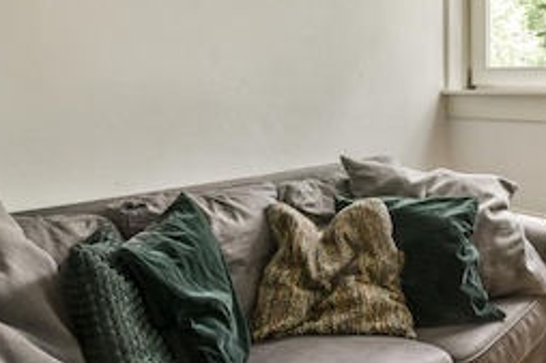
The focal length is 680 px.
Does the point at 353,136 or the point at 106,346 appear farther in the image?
the point at 353,136

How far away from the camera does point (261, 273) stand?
1949 mm

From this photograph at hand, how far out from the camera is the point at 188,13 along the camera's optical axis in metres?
2.20

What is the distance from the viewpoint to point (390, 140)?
9.87 feet

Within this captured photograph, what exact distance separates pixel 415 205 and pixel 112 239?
924 millimetres

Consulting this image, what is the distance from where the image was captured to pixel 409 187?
224 centimetres

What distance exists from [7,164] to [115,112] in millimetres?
357

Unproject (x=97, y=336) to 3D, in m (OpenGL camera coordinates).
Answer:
(-0.34, -0.29, -1.35)

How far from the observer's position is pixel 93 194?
203 centimetres

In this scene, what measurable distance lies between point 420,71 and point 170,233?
73.3 inches

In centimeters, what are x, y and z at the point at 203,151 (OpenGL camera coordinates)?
(-24, 11, -230)

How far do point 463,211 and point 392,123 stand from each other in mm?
1017

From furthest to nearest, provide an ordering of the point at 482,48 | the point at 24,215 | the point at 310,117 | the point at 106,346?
1. the point at 482,48
2. the point at 310,117
3. the point at 24,215
4. the point at 106,346

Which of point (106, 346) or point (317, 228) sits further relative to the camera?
point (317, 228)

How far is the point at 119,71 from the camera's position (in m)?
2.04

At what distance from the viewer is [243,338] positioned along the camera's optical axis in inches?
65.6

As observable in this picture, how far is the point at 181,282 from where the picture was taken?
1.52 m

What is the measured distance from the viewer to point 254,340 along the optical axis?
6.03 feet

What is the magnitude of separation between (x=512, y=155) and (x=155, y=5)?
5.98ft

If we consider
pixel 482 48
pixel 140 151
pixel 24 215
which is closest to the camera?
pixel 24 215

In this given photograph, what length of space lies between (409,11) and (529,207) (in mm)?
1030

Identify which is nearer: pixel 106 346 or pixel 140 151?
pixel 106 346

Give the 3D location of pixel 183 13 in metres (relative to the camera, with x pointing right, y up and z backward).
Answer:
(-0.29, 0.55, -2.19)
